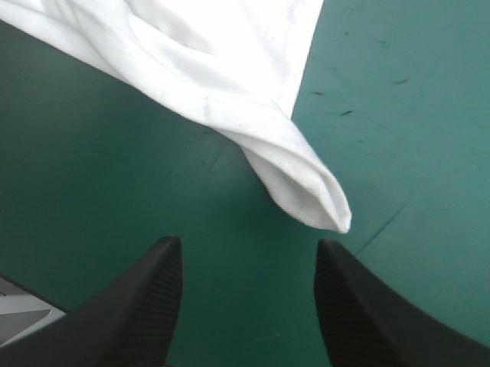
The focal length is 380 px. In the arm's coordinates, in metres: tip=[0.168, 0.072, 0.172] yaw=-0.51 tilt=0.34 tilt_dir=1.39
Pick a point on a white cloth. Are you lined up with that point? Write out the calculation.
White cloth: at (222, 61)
Where the gripper would land: (264, 215)
Offset right in the image ≈ -0.024 m
Offset up in the image ≈ 0.084 m
Image right, in the arm's axes = (cos(yaw), sin(yaw)) = (cos(-0.51), sin(-0.51)) = (0.873, -0.488)
Image up, in the arm's axes = (-sin(yaw), cos(yaw)) = (0.488, 0.873)
Move = offset right * image right + offset up * image up = -0.024 * (0.873, -0.488) + 0.084 * (0.488, 0.873) = (0.020, 0.085) m
New position = tip + move = (0.168, 0.072) + (0.020, 0.085) = (0.188, 0.157) m
Length of the move = sqrt(0.020^2 + 0.085^2) = 0.087 m
Lined up (within 0.02 m)? 0.087 >= 0.02, so no
